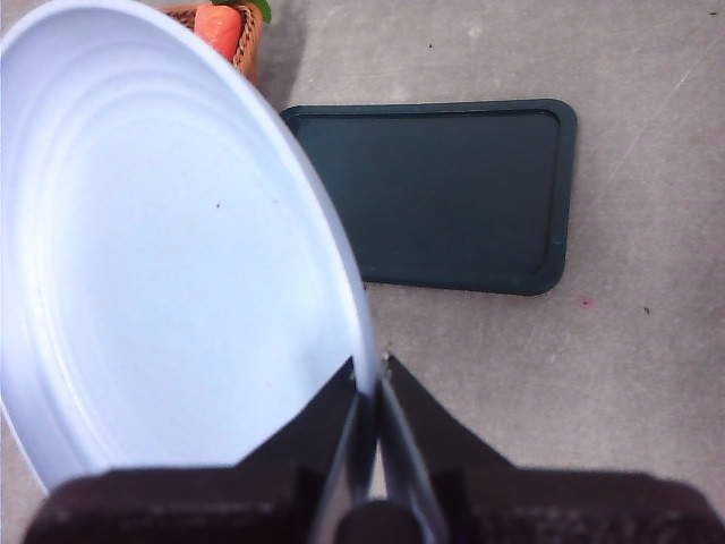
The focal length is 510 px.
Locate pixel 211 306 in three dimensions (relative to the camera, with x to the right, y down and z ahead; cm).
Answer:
(-5.4, 1.2, 17.2)

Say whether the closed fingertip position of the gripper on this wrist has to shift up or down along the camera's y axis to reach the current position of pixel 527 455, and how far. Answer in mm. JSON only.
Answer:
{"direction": "down", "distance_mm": 88}

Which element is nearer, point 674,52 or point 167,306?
point 167,306

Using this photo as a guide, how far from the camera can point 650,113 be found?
1.274 ft

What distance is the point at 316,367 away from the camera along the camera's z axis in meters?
0.149

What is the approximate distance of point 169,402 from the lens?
0.632 ft

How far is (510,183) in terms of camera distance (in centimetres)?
39.8

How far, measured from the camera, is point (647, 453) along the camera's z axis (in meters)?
0.309

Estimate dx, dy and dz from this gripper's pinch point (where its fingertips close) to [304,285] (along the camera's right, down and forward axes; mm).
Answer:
(-20, -25, 23)

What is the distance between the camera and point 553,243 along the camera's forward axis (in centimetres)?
36.8

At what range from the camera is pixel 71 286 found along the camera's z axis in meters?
0.206

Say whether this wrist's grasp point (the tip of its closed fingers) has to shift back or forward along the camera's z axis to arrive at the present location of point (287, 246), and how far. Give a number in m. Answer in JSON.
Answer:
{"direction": "forward", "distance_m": 0.023}

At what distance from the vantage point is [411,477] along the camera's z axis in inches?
3.44

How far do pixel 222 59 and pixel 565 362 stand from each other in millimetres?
296

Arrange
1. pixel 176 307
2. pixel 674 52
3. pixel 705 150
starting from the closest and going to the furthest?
pixel 176 307 → pixel 705 150 → pixel 674 52

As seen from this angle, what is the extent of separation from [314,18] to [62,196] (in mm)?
416

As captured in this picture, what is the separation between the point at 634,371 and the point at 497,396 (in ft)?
0.286

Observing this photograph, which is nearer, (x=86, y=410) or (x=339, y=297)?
(x=339, y=297)

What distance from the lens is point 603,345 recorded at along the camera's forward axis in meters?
0.339

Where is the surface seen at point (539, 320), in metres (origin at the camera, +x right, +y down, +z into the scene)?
(0.117, 0.035, 0.356)

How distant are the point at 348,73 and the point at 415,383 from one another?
0.438m

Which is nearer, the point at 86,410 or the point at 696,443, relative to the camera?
the point at 86,410

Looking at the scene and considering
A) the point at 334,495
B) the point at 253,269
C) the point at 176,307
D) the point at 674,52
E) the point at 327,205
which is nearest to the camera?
the point at 334,495

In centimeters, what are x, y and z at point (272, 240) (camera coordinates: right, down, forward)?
(-2.9, -0.9, 14.9)

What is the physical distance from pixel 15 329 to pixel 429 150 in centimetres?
32.0

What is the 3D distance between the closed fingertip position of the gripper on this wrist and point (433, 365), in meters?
0.248
